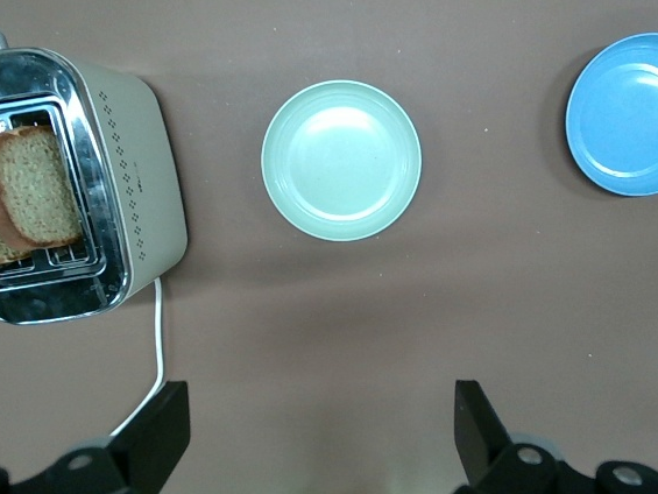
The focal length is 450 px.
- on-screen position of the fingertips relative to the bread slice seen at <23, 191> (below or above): below
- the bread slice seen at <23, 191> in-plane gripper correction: 26.8 cm to the left and 6.7 cm up
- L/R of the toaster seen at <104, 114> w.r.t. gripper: left
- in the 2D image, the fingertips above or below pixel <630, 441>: above
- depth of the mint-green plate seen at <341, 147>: 57.5 cm
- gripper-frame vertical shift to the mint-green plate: 11.7 cm up
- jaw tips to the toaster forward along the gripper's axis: 26.8 cm
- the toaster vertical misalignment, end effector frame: 13.7 cm up
